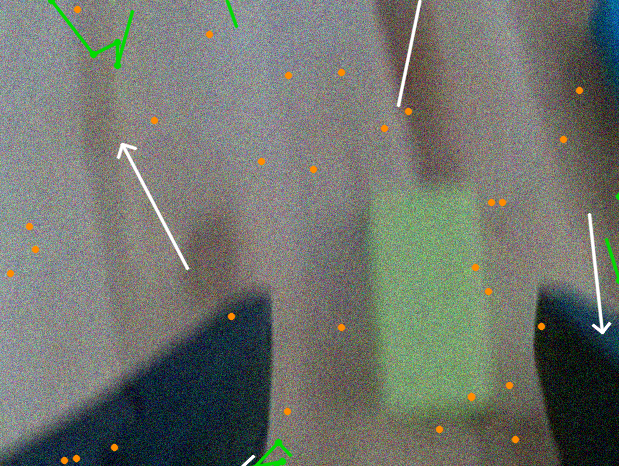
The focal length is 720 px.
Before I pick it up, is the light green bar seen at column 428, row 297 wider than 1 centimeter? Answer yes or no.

Yes

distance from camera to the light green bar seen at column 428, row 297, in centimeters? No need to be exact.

About 20 centimeters

